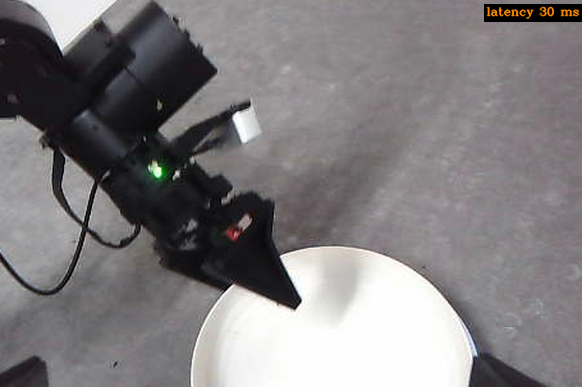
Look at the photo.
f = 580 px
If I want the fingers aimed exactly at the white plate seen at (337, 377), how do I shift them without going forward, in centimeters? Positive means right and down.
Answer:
(6, 19)
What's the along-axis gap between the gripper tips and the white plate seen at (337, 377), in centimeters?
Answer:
26
